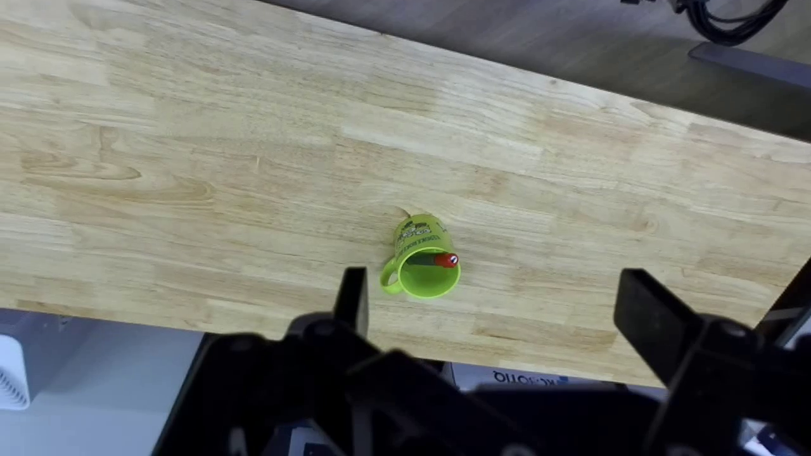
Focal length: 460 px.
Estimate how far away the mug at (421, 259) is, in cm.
67.1
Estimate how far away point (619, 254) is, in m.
0.753
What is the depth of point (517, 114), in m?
0.627
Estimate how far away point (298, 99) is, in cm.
59.7
